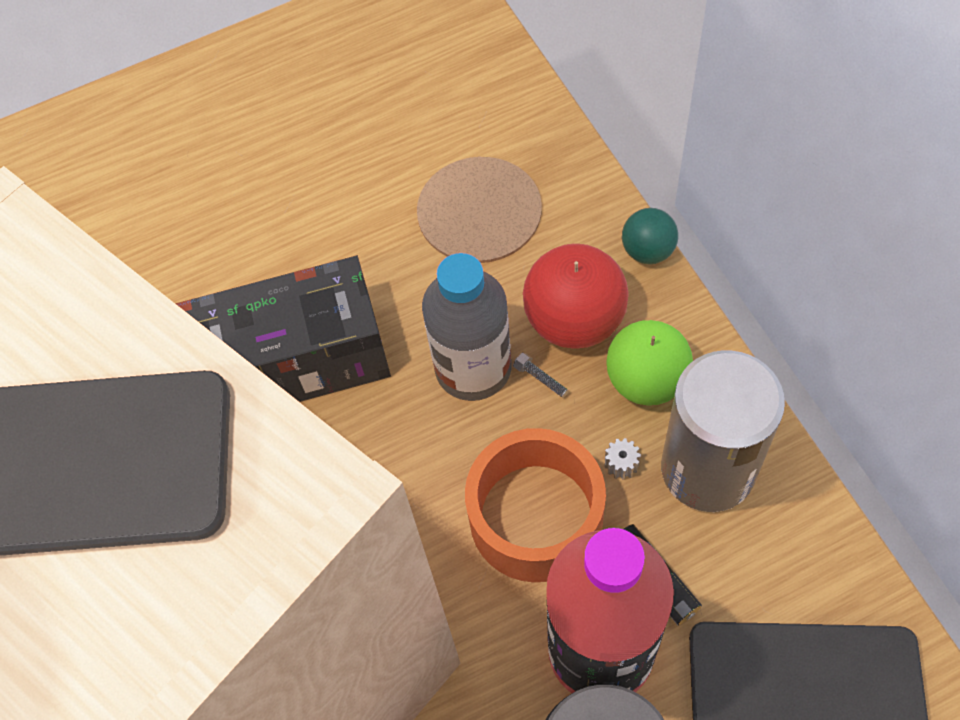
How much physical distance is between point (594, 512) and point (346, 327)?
213 mm

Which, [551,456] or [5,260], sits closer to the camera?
[5,260]

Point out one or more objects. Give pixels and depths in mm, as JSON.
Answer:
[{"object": "can", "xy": [720, 429], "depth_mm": 705}, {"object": "bolt", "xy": [539, 374], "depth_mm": 854}]

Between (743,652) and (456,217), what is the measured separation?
39.5 centimetres

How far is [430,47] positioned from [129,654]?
686mm

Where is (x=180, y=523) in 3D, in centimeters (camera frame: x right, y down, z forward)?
(-12.0, 6.5, 46.9)

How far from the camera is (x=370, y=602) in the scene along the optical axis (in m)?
0.539

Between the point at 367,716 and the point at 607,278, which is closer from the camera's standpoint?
the point at 367,716

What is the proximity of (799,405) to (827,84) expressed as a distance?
50.9 centimetres

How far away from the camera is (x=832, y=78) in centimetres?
117.9

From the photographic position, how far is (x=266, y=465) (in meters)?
0.487

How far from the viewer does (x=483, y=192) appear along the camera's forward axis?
937 millimetres

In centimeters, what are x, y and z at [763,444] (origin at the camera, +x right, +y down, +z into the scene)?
(17.3, 5.2, 71.4)

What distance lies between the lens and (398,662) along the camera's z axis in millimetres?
642

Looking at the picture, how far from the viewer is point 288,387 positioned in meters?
0.841

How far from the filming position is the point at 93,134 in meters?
0.993

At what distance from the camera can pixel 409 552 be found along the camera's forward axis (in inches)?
21.36

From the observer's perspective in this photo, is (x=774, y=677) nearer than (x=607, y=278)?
Yes
